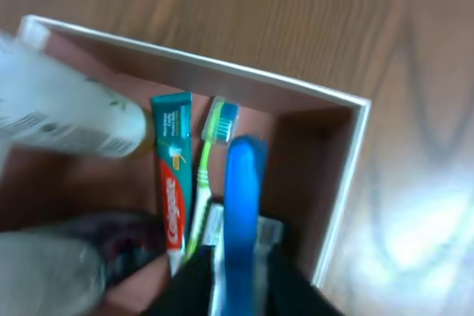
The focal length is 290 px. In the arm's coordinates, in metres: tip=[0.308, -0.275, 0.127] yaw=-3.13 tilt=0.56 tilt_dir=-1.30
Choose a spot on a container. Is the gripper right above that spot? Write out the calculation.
Container: at (35, 188)
Where the gripper would land: (231, 259)
Gap right in the picture: about -0.163 m
Gap up in the picture: about 0.020 m
Picture right, in the arm's axes = (cos(yaw), sin(yaw)) = (cos(-3.13), sin(-3.13)) = (-1.000, -0.012)
Picture up, in the arm's axes = (-sin(yaw), cos(yaw)) = (0.012, -1.000)
Move = gap right * picture right + gap up * picture up = -0.163 * (-1.000, -0.012) + 0.020 * (0.012, -1.000) = (0.163, -0.018) m
New position = tip + move = (0.308, -0.275) + (0.163, -0.018) = (0.471, -0.293) m
Distance to move = sqrt(0.163^2 + (-0.018)^2) = 0.164 m
Lined up (within 0.02 m)? 0.164 >= 0.02, so no
